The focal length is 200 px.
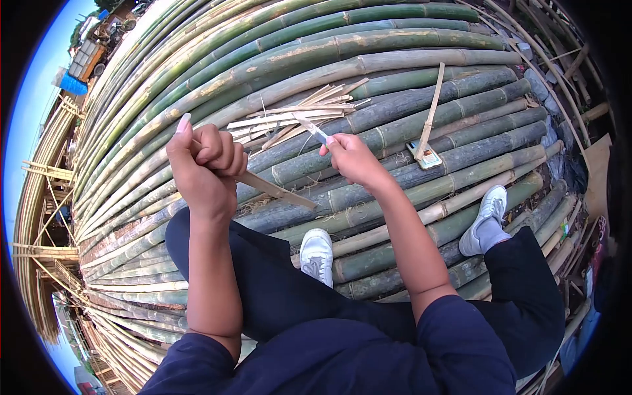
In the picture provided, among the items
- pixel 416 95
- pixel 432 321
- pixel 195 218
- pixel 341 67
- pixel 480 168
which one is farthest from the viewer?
pixel 341 67

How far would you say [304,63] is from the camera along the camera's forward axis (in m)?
0.725

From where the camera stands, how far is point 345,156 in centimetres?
30.4

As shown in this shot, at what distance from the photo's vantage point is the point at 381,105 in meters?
0.623

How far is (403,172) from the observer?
1.878ft

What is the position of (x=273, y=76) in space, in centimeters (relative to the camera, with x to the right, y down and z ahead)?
(-18.4, -52.1, 79.2)

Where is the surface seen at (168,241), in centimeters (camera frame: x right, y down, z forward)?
(-28.1, 9.5, 30.6)

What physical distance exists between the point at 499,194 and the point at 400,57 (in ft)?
2.070

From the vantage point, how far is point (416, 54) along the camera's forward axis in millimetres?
606

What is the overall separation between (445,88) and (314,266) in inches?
30.73

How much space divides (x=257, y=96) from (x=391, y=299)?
919 millimetres

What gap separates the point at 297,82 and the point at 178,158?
70.8cm

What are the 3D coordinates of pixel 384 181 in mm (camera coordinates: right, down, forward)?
(107, -16, 294)

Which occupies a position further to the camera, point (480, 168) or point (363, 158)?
point (480, 168)

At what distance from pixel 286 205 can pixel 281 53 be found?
600mm

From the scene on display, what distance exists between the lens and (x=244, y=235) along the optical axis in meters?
0.387

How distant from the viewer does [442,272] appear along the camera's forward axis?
295 mm

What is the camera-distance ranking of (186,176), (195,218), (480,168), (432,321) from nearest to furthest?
(186,176) < (195,218) < (432,321) < (480,168)

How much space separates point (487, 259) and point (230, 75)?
110.9 cm

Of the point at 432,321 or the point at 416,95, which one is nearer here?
the point at 432,321

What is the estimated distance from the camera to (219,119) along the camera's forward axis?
829mm

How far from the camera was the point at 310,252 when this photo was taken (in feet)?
1.998

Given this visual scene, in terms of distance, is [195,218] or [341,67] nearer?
[195,218]
